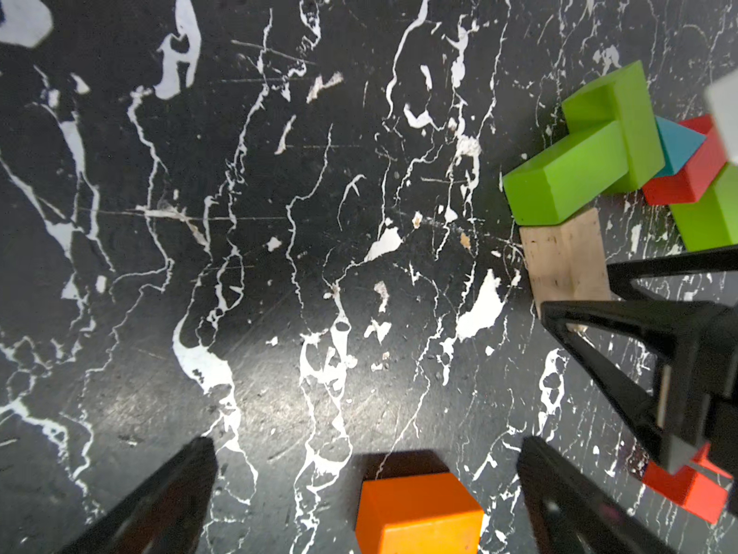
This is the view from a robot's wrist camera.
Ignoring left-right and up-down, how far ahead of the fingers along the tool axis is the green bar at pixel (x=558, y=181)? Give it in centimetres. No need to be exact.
10 centimetres
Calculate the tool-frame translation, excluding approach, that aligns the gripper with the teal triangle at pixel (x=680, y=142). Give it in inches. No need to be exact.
7 inches to the right and 3 inches up
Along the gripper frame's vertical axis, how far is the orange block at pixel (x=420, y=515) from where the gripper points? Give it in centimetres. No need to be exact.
8 centimetres down
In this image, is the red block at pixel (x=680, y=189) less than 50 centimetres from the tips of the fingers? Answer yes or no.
yes
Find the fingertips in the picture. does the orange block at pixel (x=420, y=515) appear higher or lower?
lower
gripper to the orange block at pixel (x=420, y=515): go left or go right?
right
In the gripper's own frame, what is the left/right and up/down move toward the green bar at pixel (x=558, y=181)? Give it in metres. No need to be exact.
0.10 metres to the right and 0.06 metres up
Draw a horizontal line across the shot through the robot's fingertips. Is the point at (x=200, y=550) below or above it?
below
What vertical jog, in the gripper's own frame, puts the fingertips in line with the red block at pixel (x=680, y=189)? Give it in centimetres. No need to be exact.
4 centimetres up
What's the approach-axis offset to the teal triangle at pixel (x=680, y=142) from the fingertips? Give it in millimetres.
142 millimetres
